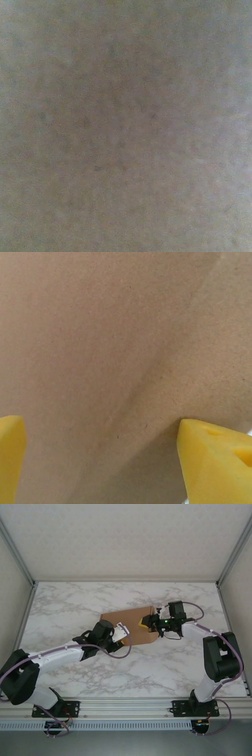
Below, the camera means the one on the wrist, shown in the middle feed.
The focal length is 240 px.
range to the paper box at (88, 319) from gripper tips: 4.6cm
